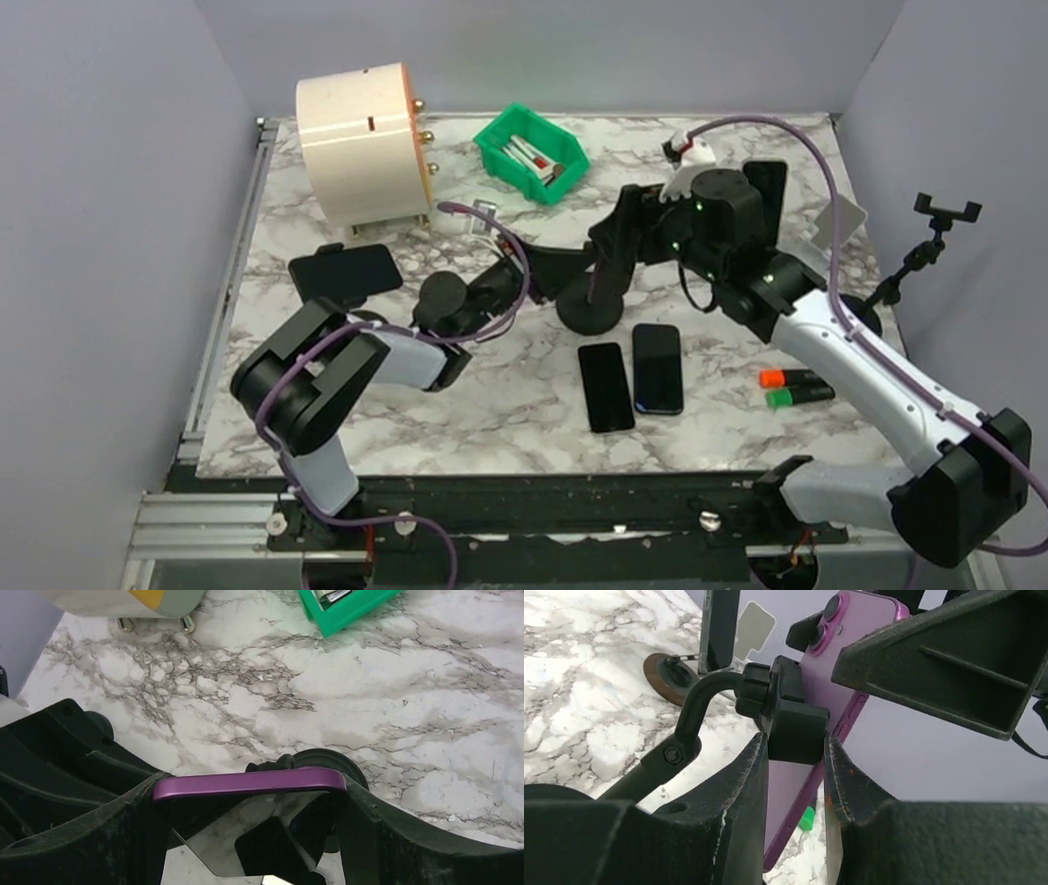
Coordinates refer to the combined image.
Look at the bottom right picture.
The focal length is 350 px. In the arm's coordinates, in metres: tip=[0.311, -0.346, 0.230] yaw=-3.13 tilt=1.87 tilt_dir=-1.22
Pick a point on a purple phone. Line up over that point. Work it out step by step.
Purple phone: at (868, 617)
Going straight down, the gripper lands at: (796, 741)
Error right in the picture ~ -0.011 m, after correcting for the viewing angle (in raw pixels, the point is right of the landing spot)
Error up in the picture ~ 0.033 m
Picture right, in the arm's axes = (cos(yaw), sin(yaw)) = (cos(-3.13), sin(-3.13)) = (-1.000, -0.012)
Picture up, in the arm's axes = (-sin(yaw), cos(yaw)) = (0.012, -1.000)
Move = error right * picture right + error up * picture up = -0.011 * (-1.000, -0.012) + 0.033 * (0.012, -1.000) = (0.011, -0.033) m
Goal = tip + move = (0.311, -0.346) + (0.011, -0.033) = (0.322, -0.379) m
Distance to move = sqrt(0.011**2 + (-0.033)**2) = 0.035 m
Already lined up (within 0.02 m)? 0.035 >= 0.02, so no
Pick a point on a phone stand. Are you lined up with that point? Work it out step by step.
Phone stand: at (716, 688)
Going straight down, the gripper lands at: (796, 741)
Error right in the picture ~ -0.036 m
Error up in the picture ~ 0.038 m
Picture right, in the arm's axes = (cos(yaw), sin(yaw)) = (cos(-3.13), sin(-3.13)) = (-1.000, -0.012)
Picture up, in the arm's axes = (-sin(yaw), cos(yaw)) = (0.012, -1.000)
Move = error right * picture right + error up * picture up = -0.036 * (-1.000, -0.012) + 0.038 * (0.012, -1.000) = (0.036, -0.038) m
Goal = tip + move = (0.311, -0.346) + (0.036, -0.038) = (0.347, -0.384) m
Distance to move = sqrt(0.036**2 + (-0.038)**2) = 0.052 m
Lined up (within 0.02 m)? 0.052 >= 0.02, so no
